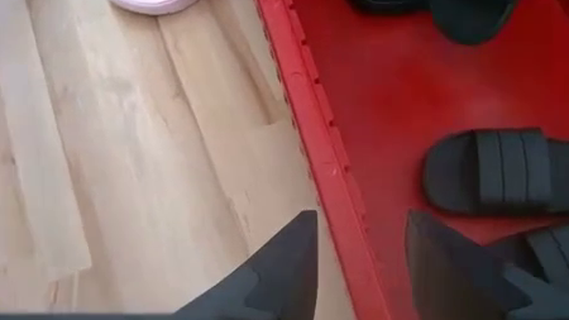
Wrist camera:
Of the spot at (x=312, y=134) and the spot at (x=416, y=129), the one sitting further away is the spot at (x=416, y=129).
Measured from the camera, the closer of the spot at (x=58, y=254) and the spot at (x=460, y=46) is the spot at (x=58, y=254).
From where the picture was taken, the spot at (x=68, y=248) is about 423 millimeters away.
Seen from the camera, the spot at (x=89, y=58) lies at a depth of 503 millimeters.
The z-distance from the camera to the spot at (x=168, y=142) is 466 millimeters.
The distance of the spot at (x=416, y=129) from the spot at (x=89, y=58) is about 391 millimeters.
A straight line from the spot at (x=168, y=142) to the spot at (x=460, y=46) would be 374 millimeters long.
